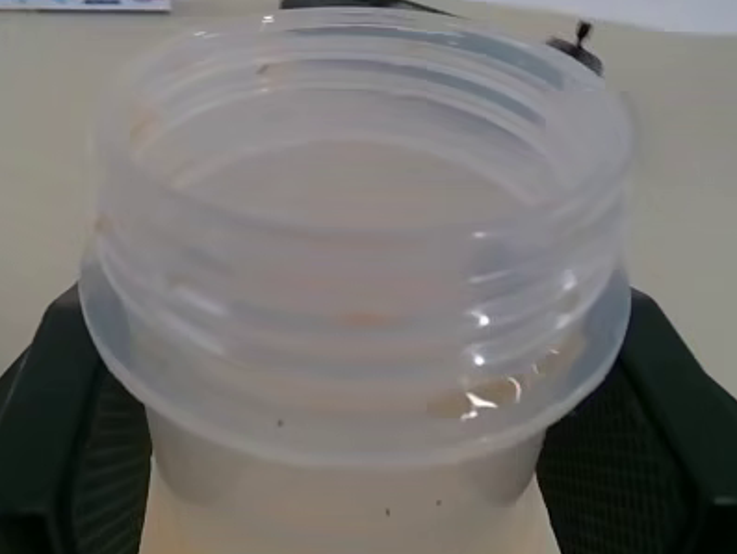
Of the pair the point at [548, 474] and the point at [26, 4], the one farther out is the point at [26, 4].
The scene depth at the point at [576, 434] is 7.6 cm.
The point at [136, 454] has a depth from the camera of 7.0 cm.
The image puts the point at [606, 339] at a depth of 7.1 cm.
The point at [93, 367] sits 6.4 cm from the camera.
